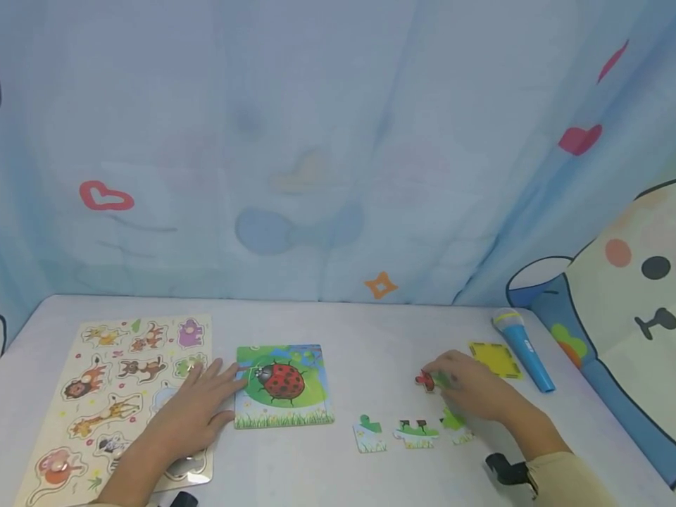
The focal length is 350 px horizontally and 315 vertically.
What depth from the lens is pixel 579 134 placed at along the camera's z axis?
542mm

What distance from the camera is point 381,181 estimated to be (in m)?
0.518

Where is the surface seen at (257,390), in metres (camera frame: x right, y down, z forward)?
(-0.128, 0.241, 0.537)

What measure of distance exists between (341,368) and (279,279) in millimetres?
212

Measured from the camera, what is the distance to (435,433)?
53.8 centimetres

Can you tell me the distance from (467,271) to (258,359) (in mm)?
438

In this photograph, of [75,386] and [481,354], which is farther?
[481,354]

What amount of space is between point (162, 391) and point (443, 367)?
0.449 m

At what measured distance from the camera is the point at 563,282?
75.3 centimetres

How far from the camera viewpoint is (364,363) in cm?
61.9

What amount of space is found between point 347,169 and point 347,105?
9.7 centimetres

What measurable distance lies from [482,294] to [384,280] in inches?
9.02

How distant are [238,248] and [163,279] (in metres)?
0.172

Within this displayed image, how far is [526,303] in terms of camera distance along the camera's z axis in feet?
2.670

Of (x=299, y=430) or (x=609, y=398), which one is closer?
(x=299, y=430)

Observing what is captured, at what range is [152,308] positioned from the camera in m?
0.626

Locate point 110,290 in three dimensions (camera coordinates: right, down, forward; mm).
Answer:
(-433, 79, 619)

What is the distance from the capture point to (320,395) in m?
0.551

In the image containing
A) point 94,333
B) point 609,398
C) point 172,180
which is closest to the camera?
point 172,180

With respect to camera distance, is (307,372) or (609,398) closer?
(307,372)

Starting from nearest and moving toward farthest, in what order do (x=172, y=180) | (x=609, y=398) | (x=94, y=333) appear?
(x=172, y=180), (x=94, y=333), (x=609, y=398)

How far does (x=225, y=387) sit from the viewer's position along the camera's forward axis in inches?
20.03

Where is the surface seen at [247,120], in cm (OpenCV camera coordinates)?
(-11.0, -18.1, 41.3)
